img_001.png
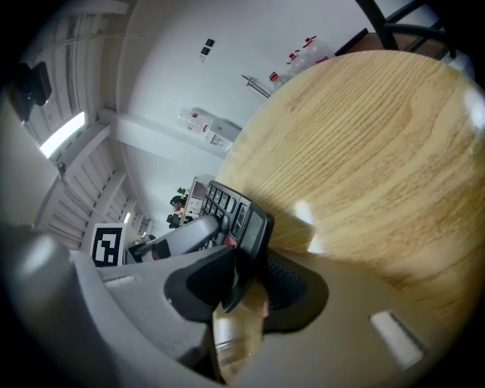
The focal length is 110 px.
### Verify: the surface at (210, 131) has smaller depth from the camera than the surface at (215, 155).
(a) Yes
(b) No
(a)

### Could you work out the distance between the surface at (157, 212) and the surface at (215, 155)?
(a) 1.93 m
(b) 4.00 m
(b)

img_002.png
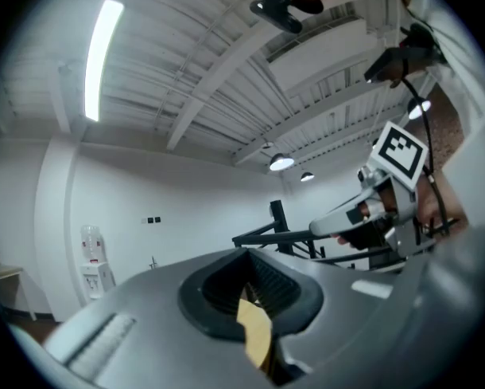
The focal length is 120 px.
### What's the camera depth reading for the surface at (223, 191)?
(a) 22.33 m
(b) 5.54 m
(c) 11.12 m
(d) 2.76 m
(d)

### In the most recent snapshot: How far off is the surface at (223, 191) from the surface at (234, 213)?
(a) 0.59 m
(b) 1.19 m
(a)

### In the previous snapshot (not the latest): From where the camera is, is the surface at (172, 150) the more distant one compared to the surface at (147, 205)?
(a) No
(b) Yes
(a)

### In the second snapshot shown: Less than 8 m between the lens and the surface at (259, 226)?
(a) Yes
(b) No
(a)

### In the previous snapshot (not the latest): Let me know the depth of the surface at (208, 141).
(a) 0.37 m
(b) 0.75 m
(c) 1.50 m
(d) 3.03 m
(c)

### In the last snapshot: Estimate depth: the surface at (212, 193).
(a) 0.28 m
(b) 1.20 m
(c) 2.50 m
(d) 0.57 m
(c)

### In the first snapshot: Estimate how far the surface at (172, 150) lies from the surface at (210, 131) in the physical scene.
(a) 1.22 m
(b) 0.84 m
(b)

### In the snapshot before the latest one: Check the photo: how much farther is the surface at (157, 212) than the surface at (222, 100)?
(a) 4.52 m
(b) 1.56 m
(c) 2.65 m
(c)

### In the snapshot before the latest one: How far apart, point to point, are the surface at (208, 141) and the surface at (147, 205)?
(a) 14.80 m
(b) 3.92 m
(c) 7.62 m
(b)

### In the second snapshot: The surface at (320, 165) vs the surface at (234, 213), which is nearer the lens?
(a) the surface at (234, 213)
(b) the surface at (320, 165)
(a)

